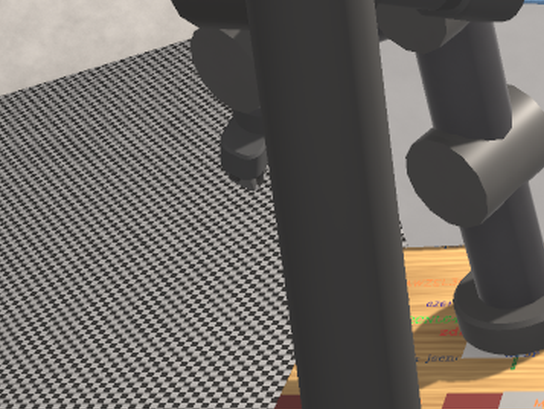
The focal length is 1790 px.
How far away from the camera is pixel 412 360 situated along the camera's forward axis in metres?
1.088

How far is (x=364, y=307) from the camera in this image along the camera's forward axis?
1053 mm

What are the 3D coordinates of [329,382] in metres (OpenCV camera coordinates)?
(0.035, 0.106, 1.071)

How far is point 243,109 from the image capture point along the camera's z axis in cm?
155.3

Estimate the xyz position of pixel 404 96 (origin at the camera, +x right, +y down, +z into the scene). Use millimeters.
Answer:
(136, -110, 1835)

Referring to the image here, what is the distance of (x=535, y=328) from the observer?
60.12 inches

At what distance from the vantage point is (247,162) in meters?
1.649

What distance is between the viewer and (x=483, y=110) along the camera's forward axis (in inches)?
56.77

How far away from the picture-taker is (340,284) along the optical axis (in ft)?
3.433

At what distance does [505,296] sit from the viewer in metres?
1.540

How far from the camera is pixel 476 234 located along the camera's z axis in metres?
1.512

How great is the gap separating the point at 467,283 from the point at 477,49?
0.865ft

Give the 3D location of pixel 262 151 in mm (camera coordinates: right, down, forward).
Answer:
(-8, -48, 1648)

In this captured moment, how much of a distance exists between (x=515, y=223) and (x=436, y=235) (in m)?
0.426
